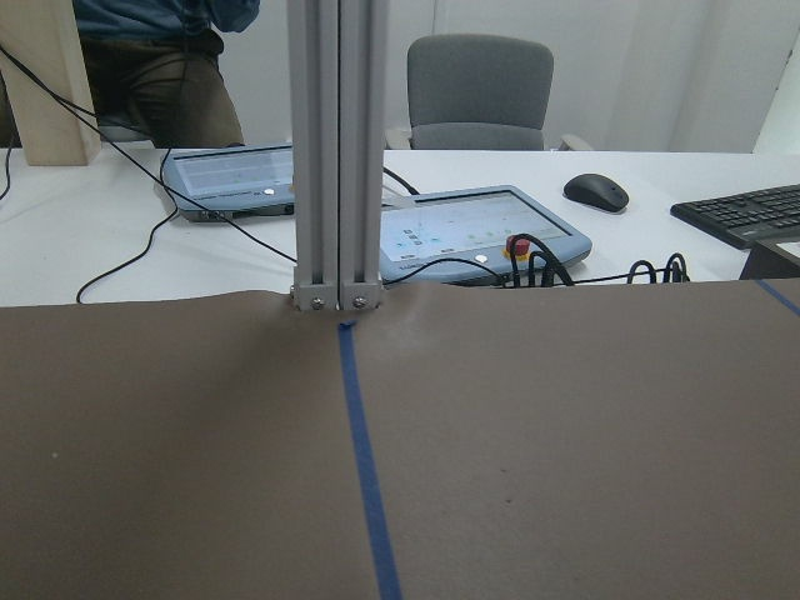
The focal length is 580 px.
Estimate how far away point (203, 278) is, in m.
0.67
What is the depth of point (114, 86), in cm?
118.2
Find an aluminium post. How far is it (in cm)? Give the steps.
Location: (335, 150)
Edge pixels: (294, 156), (383, 156)
Size in the image = 383 - 294 = 89 px
Actual size ≈ 6.2 cm
Distance = focal length * actual size / size in the image = 580 * 6.2 / 89 = 40.4 cm
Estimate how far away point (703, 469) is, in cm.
34.5
